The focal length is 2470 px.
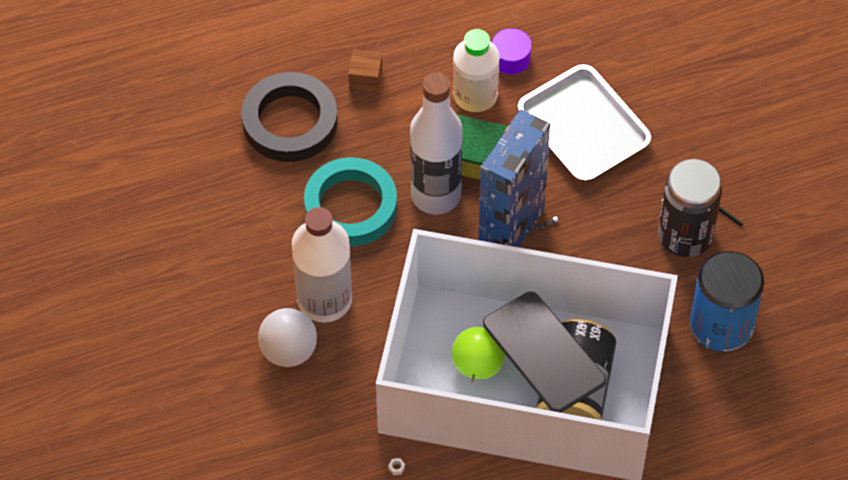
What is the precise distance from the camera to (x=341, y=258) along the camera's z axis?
9.029 feet

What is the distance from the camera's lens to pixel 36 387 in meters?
2.81

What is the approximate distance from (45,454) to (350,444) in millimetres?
342

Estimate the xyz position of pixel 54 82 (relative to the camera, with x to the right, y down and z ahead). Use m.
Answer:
(-0.454, -0.193, 3.027)

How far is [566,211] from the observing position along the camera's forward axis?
2.93m

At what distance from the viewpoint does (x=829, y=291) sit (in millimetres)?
2873

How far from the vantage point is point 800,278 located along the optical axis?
9.457 feet

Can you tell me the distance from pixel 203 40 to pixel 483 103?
362mm

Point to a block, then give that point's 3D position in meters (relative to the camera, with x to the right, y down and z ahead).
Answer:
[365,71], at (-0.071, -0.204, 2.990)

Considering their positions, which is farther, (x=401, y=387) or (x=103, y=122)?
(x=103, y=122)

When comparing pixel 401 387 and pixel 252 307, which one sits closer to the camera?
pixel 401 387

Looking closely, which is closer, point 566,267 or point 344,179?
point 566,267

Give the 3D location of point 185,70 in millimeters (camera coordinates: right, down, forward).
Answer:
(-294, -209, 3036)

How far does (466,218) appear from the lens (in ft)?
9.60

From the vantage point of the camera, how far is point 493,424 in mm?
2703

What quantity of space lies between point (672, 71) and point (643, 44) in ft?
0.17

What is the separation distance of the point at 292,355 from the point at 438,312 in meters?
0.19

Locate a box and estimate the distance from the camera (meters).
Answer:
(514, 181), 2.743 meters

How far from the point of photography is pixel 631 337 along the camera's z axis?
283.9 cm
